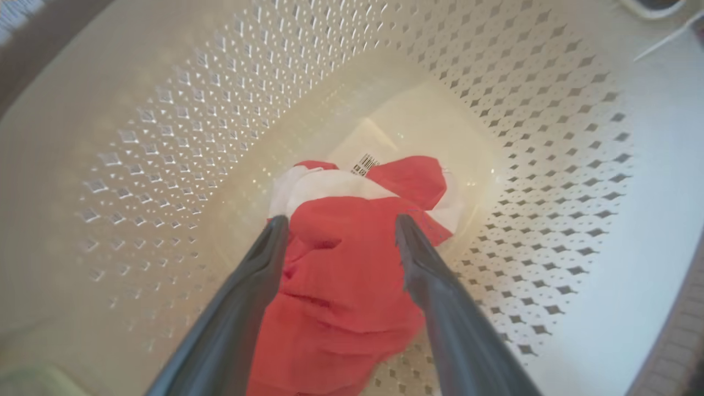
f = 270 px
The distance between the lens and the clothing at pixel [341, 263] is 14 cm.
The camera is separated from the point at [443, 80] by 23 cm.
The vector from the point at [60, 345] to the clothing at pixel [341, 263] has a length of 11 cm.
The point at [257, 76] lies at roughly 15 cm from the camera.
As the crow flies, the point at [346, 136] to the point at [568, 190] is 17 cm.
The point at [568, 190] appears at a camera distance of 18 cm.
